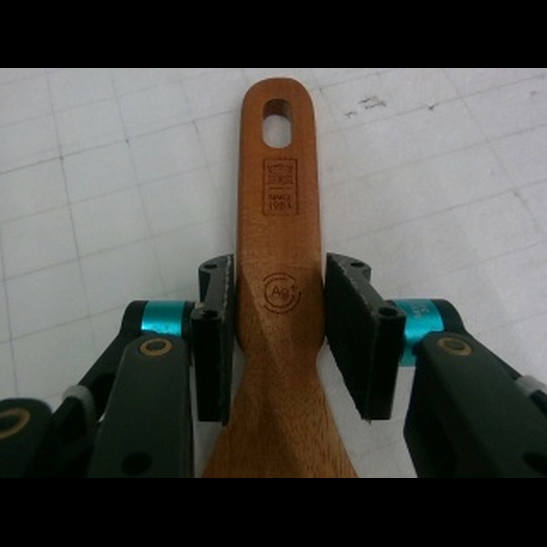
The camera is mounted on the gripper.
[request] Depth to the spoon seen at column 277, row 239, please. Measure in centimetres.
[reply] 9.7 cm
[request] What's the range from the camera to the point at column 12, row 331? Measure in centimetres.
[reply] 10.4 cm
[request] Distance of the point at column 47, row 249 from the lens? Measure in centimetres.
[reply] 11.2 cm
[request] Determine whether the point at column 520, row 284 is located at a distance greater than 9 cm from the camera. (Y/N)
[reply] Y
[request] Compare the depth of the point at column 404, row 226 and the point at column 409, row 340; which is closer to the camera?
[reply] The point at column 409, row 340
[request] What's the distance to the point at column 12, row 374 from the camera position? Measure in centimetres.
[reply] 10.1 cm
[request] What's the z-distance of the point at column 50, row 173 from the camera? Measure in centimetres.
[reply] 12.0 cm
